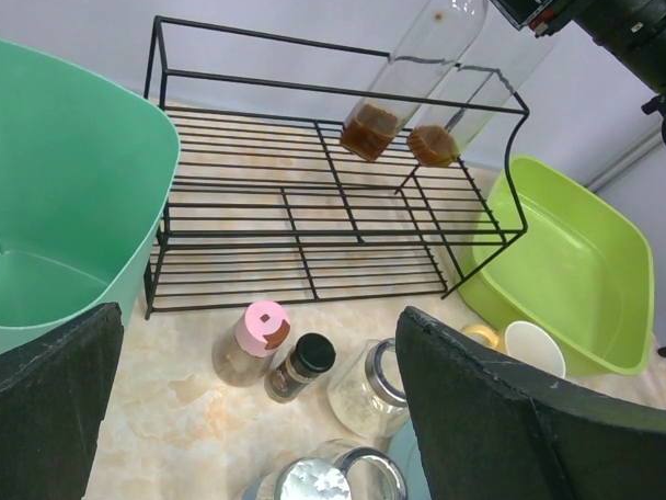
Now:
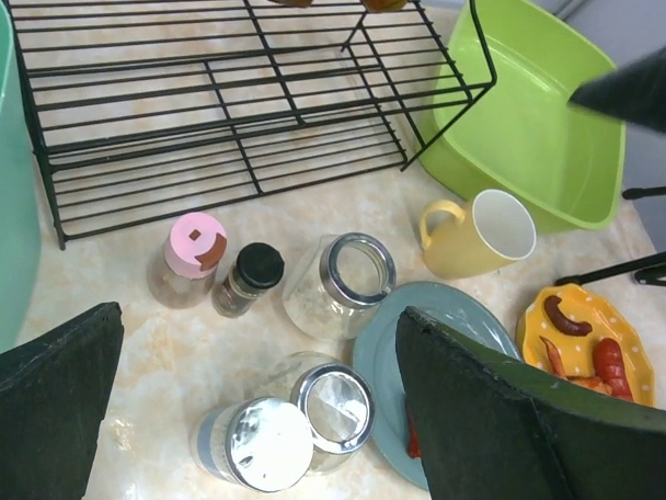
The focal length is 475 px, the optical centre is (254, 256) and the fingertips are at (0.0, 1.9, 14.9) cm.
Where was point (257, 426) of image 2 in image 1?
[304, 480]
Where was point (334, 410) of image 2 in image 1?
[370, 492]
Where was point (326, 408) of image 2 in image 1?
[363, 489]
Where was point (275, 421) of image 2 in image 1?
[321, 477]
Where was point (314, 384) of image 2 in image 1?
[354, 463]
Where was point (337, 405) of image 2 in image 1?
[373, 488]
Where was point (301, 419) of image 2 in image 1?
[344, 483]
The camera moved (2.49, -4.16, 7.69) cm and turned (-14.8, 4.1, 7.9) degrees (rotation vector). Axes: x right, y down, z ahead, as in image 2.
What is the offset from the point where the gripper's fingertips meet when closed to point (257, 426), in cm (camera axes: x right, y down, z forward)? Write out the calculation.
Same point in image 1: (304, 480)
Lens distortion: small
Corrected for the turn = (304, 480) rotated by (14.8, -4.1, -7.9) degrees = (287, 337)
Parallax in y = 337 - 426 = -89 px
Pixels from centre = 337 - 256 = 81 px
Depth = (focal length * move down - pixels from centre * move ahead) / parallax = (475 * (-4.16) - 81 * 7.69) / (-89) = (-1976 - 622.89) / (-89) = -2598.89 / (-89) = 29.2 cm
Right of the camera = (x - centre x) * depth / focal length = (257 - 254) * 29.2 / 475 = 0.2 cm
Down from the camera = (y - centre y) * depth / focal length = (426 - 256) * 29.2 / 475 = 10.5 cm
From the fingertips = (right, down, depth) - fingertips = (0.2, 10.5, 29.2) - (0.0, 1.9, 14.9) = (0.2, 8.6, 14.3) cm
If I closed now, would that point be between the fingertips? no
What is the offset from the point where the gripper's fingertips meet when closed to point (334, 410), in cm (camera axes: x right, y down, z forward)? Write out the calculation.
Same point in image 1: (370, 492)
Lens distortion: small
Corrected for the turn = (370, 492) rotated by (14.8, -4.1, -7.9) degrees = (347, 338)
Parallax in y = 338 - 410 = -72 px
Pixels from centre = 338 - 256 = 82 px
Depth = (focal length * move down - pixels from centre * move ahead) / parallax = (475 * (-4.16) - 82 * 7.69) / (-72) = (-1976 - 630.58) / (-72) = -2606.58 / (-72) = 36.2 cm
Right of the camera = (x - centre x) * depth / focal length = (334 - 254) * 36.2 / 475 = 6.1 cm
Down from the camera = (y - centre y) * depth / focal length = (410 - 256) * 36.2 / 475 = 11.7 cm
From the fingertips = (right, down, depth) - fingertips = (6.1, 11.7, 36.2) - (0.0, 1.9, 14.9) = (6.1, 9.8, 21.3) cm
If I closed now, would that point be between the fingertips? no
